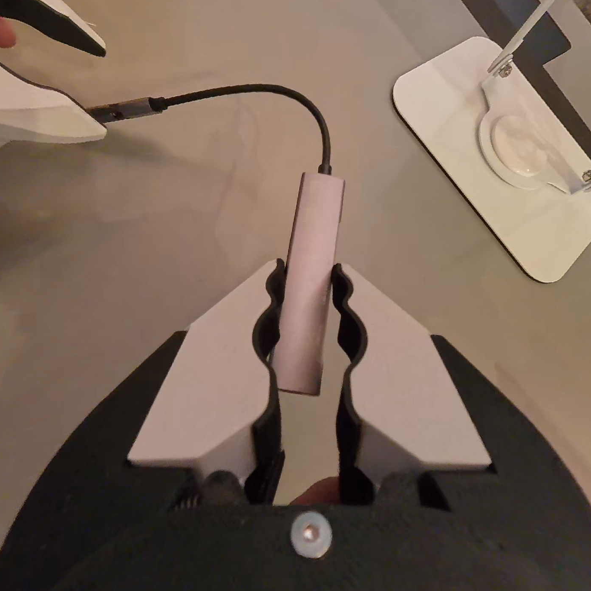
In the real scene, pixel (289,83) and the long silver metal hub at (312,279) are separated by 20 cm, point to point.
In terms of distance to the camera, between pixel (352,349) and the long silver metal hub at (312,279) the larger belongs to the long silver metal hub at (312,279).
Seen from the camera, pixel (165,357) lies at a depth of 9 cm.
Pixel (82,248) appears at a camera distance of 20 cm.
